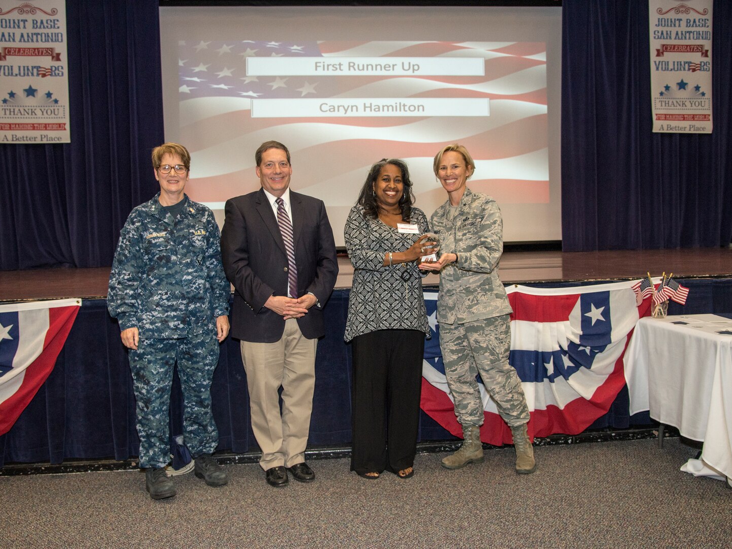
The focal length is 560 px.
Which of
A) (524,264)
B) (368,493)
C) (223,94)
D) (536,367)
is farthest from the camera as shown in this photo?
(223,94)

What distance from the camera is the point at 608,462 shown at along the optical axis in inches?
110

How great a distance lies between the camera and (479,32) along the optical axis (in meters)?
6.24

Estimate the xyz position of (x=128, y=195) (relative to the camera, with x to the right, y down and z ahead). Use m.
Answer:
(-2.69, -0.89, 6.22)

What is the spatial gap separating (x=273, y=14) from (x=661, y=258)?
15.2 ft

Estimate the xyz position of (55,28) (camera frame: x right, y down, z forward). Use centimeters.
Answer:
(-330, -262, 584)

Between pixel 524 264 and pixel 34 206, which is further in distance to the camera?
pixel 34 206

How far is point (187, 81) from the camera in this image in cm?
602

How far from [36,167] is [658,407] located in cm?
637

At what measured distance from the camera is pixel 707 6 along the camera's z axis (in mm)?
6586

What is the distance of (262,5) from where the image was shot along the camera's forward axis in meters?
5.95

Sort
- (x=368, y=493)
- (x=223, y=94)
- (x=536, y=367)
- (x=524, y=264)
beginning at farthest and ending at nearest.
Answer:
(x=223, y=94)
(x=524, y=264)
(x=536, y=367)
(x=368, y=493)

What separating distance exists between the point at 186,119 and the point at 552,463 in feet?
16.7

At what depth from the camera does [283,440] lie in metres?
2.70

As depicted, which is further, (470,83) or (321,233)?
(470,83)

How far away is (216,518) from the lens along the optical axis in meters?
2.26

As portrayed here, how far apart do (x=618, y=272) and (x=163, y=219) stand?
9.95 ft

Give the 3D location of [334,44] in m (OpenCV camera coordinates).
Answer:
(-0.35, -2.51, 6.06)

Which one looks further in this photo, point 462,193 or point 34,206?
point 34,206

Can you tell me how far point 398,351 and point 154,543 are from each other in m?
1.26

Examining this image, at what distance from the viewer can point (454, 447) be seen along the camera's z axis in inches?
119

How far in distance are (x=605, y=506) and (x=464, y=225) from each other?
52.5 inches

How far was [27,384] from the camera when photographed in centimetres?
276
